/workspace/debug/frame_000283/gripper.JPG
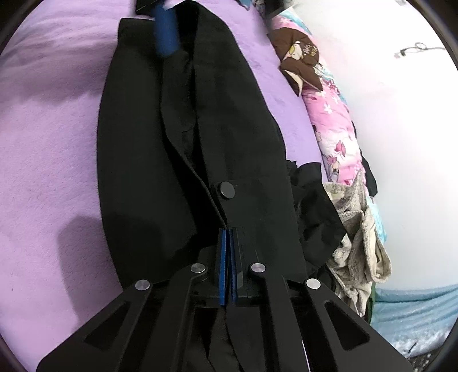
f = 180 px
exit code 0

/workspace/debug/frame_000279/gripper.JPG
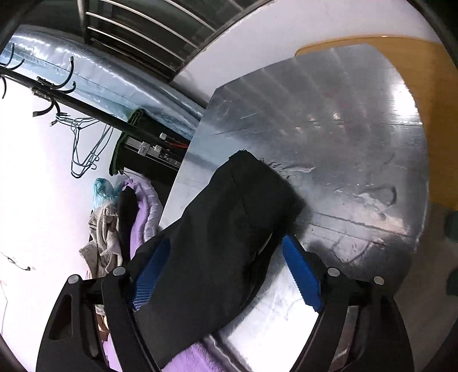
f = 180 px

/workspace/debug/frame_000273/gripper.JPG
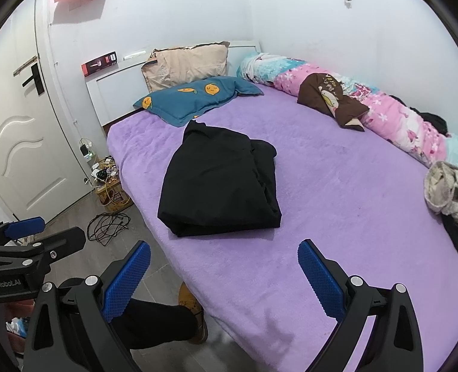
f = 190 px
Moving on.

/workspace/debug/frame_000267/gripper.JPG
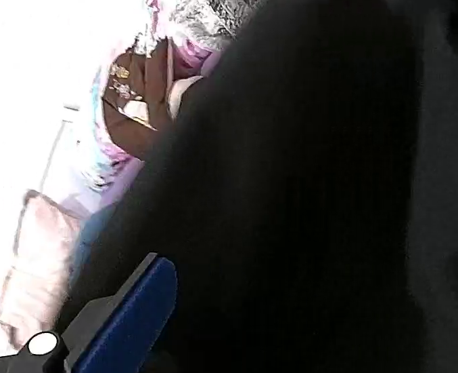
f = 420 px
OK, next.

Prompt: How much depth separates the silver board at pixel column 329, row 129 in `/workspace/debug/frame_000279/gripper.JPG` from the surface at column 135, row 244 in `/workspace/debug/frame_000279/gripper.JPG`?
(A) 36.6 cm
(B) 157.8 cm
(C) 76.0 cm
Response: (A) 36.6 cm

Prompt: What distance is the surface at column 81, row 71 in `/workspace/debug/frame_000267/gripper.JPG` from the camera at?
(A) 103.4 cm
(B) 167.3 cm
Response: (B) 167.3 cm

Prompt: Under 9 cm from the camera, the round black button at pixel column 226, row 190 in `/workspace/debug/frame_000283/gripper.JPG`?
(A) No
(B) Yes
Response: (A) No

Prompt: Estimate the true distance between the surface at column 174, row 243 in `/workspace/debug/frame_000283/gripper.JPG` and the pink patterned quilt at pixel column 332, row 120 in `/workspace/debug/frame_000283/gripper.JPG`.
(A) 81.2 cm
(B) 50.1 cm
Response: (A) 81.2 cm

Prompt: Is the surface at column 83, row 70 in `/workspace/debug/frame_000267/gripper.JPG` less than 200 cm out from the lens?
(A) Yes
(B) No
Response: (A) Yes

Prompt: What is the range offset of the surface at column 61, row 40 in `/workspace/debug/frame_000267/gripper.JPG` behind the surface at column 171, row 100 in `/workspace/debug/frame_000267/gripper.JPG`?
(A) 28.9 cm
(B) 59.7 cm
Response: (B) 59.7 cm

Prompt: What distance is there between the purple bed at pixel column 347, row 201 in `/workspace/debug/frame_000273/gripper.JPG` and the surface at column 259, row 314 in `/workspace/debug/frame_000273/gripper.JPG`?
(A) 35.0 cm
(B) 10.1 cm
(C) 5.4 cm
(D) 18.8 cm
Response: (A) 35.0 cm

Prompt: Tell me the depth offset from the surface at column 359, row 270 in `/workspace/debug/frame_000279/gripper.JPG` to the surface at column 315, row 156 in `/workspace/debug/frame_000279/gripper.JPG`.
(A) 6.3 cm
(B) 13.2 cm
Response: (A) 6.3 cm

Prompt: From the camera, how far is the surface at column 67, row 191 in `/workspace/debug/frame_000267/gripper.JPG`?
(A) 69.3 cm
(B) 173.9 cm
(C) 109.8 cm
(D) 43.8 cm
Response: (B) 173.9 cm

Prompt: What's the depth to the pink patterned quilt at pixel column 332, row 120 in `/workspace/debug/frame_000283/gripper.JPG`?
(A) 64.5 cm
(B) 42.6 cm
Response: (A) 64.5 cm

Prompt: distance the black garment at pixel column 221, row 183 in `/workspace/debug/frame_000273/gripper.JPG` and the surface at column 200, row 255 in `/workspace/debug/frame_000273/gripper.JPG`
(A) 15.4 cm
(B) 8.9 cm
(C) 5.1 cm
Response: (A) 15.4 cm

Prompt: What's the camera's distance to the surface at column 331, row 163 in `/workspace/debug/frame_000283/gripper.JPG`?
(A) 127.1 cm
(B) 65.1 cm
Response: (B) 65.1 cm

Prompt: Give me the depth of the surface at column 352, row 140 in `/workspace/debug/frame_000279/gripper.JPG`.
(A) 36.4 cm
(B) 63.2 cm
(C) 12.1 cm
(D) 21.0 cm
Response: (C) 12.1 cm

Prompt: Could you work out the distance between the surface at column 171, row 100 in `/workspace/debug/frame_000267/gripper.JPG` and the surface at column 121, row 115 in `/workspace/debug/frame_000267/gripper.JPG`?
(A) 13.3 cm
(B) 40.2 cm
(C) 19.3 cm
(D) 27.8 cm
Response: (D) 27.8 cm

